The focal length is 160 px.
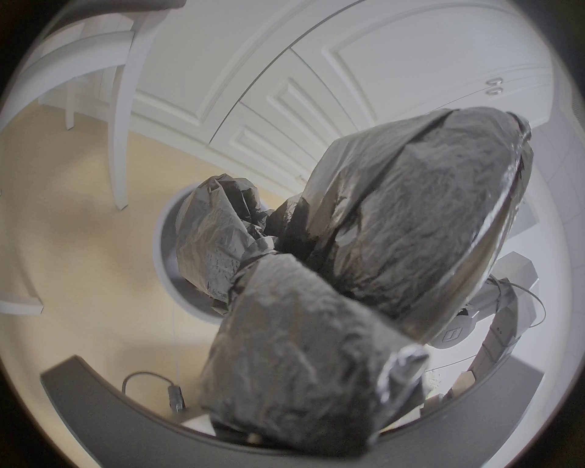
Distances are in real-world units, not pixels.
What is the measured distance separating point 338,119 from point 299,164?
0.704 ft

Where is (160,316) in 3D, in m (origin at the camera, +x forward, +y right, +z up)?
(0.271, -0.300, -0.187)

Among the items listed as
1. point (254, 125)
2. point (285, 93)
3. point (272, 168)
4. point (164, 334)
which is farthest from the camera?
point (272, 168)

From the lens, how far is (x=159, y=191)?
1.166ft

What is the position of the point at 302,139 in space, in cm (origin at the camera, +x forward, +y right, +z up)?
(46.1, 3.6, 30.6)

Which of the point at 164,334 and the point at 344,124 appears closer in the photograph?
the point at 164,334

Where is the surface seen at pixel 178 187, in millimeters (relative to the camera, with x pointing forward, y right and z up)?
(402, -339, 141)

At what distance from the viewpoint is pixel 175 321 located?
29.1cm

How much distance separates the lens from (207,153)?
1.522 feet

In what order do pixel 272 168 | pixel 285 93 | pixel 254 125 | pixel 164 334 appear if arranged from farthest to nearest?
pixel 272 168 → pixel 254 125 → pixel 285 93 → pixel 164 334

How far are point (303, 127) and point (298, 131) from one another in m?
0.020

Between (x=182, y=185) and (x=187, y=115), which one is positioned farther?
(x=182, y=185)

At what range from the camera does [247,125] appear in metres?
0.394

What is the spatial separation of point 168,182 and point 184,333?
0.414 metres

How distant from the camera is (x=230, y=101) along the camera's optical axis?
12.44 inches

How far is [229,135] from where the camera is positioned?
1.364 feet

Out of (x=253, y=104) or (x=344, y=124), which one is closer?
(x=253, y=104)

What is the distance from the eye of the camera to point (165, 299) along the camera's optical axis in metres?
0.294

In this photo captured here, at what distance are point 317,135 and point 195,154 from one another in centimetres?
41.7

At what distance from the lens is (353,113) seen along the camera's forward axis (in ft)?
1.235

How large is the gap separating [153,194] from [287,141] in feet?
1.416

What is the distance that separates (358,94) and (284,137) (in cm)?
25.4

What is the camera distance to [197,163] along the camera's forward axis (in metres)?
0.471
